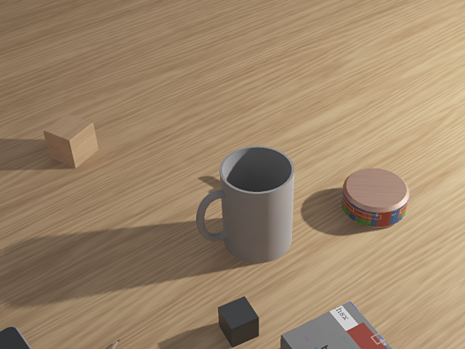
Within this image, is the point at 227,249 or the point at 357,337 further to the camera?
the point at 227,249

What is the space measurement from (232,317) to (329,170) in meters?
0.313

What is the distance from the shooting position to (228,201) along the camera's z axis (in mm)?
796

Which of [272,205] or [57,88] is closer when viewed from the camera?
[272,205]

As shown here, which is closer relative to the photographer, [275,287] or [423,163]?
[275,287]

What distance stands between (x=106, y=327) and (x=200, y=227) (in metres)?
0.156

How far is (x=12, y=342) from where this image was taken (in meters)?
0.753

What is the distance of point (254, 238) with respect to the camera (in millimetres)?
813

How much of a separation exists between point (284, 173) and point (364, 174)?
134 mm

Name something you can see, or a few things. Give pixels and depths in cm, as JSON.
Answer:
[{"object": "can", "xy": [375, 198], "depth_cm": 87.2}, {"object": "cube", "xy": [71, 140], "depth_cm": 96.1}]

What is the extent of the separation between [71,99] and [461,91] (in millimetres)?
635

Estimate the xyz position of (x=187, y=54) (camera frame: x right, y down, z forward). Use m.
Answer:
(-0.081, -0.213, 1.225)

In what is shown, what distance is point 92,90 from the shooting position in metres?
1.146

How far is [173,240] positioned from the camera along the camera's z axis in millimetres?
875

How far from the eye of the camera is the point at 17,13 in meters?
1.367

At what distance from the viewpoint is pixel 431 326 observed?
76.2 cm

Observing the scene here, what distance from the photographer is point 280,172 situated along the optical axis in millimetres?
841

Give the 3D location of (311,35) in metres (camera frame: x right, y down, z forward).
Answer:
(0.145, -0.254, 1.263)
